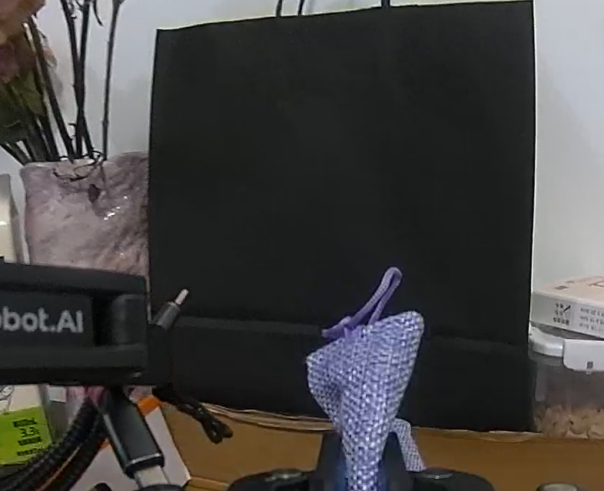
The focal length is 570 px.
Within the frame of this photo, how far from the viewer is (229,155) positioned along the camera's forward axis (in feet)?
1.170

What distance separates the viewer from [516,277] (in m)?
0.302

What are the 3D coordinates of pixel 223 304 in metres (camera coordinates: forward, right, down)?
(0.370, -0.052, 0.038)

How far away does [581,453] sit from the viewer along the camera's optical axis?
0.290 meters

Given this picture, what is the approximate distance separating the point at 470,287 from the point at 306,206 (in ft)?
0.354

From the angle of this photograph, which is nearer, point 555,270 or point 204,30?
point 204,30

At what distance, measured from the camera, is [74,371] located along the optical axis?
94 millimetres

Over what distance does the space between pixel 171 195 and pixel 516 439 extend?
26.5cm

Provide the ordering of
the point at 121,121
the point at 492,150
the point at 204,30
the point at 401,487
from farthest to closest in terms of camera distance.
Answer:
the point at 121,121
the point at 204,30
the point at 492,150
the point at 401,487

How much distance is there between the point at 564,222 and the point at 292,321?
0.219 metres

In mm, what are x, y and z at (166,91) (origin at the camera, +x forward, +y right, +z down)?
(365, -91, -104)

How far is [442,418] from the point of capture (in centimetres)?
32.9

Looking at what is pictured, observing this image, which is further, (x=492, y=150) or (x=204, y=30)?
(x=204, y=30)

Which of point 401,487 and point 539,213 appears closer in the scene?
point 401,487

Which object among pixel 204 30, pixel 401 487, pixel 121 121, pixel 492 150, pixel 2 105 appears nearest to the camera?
pixel 401 487

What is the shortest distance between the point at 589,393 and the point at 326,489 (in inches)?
11.30

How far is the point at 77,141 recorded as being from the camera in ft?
1.234

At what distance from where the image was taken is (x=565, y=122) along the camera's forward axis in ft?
1.280

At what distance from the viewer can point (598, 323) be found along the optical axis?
303 millimetres

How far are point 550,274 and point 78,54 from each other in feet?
1.226

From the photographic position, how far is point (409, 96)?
0.313 m

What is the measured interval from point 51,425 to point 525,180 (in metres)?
0.404

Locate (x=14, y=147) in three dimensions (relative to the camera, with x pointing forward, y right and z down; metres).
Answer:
(0.404, -0.226, -0.082)
